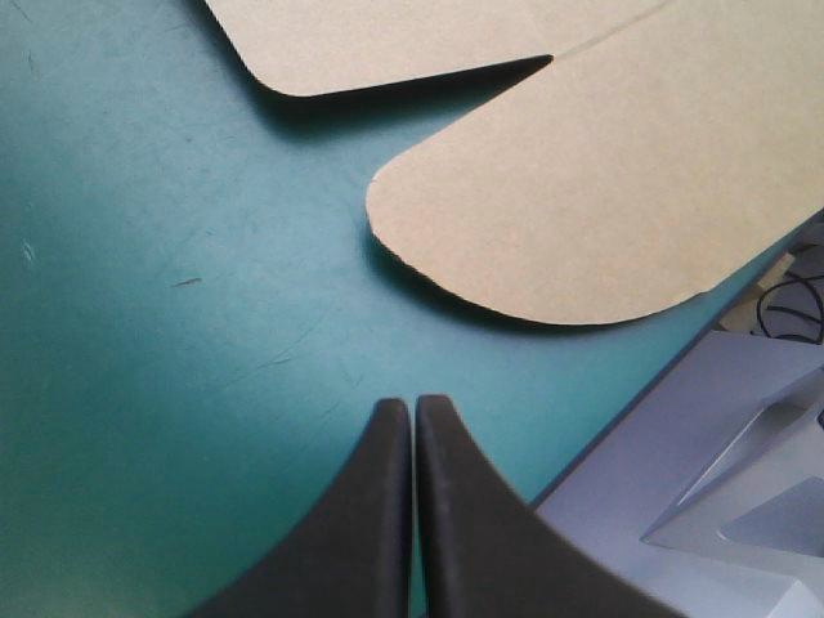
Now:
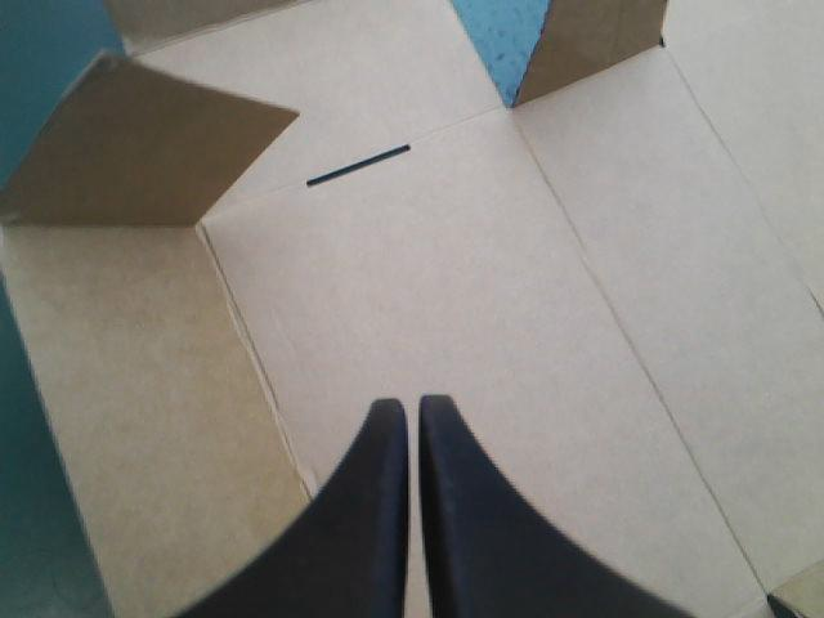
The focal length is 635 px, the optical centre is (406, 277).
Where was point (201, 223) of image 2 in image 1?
out of view
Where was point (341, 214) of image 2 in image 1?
out of view
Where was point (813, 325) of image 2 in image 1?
out of view
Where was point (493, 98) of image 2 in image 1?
out of view
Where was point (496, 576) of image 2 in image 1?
on the gripper
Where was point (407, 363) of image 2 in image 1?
out of view
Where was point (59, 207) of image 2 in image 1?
out of view
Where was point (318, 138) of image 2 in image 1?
out of view
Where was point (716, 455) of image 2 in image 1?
out of view
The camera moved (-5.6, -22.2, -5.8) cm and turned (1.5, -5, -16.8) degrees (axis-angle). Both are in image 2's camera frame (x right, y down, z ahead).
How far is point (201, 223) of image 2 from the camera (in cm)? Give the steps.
Match in image 1: out of view, so can't triangulate
Estimated depth ≈ 32.9 cm
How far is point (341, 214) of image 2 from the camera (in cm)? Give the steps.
Match in image 1: out of view, so can't triangulate
Estimated depth ≈ 33.6 cm
